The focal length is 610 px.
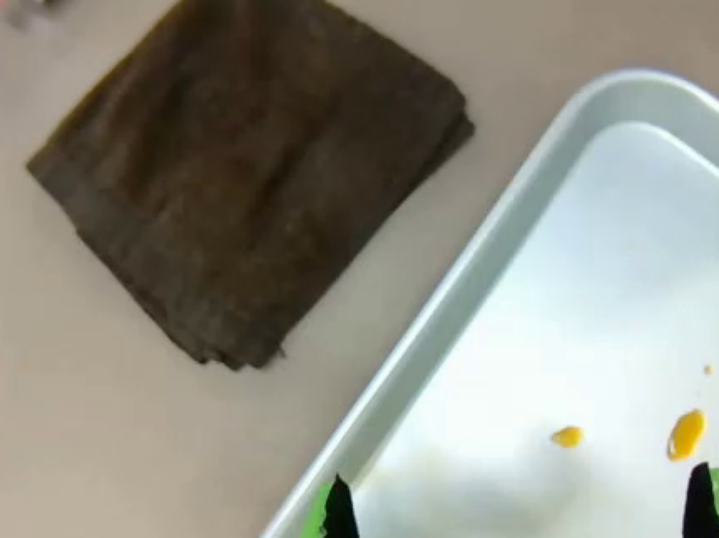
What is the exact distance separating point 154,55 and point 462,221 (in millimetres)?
167

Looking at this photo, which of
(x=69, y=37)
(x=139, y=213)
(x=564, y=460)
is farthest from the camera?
(x=69, y=37)

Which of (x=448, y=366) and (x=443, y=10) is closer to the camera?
(x=448, y=366)

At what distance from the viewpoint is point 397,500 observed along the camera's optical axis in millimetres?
232

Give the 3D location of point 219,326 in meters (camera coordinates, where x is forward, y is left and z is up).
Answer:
(0.245, 0.057, -0.023)

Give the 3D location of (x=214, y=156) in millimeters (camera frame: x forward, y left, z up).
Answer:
(263, 64, 50)

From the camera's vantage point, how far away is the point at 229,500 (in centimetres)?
23.8

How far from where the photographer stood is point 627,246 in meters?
0.249

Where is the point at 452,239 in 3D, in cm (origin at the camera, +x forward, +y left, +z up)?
(25.6, -3.9, 1.3)

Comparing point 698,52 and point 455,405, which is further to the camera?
point 698,52

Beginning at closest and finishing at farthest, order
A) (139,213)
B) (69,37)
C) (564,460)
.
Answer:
1. (564,460)
2. (139,213)
3. (69,37)

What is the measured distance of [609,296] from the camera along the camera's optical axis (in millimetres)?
245

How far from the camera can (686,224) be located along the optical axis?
9.82 inches

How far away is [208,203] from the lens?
0.844ft

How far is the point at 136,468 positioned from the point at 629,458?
0.692 feet

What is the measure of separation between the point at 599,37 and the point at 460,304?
0.158 metres

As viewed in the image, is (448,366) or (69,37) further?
(69,37)

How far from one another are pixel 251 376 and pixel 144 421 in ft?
0.173

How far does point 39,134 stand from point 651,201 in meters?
0.305

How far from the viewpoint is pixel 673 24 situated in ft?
0.902

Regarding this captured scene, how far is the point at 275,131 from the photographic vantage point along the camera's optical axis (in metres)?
0.264

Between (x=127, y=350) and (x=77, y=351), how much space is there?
2.7cm

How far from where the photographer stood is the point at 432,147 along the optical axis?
0.257m
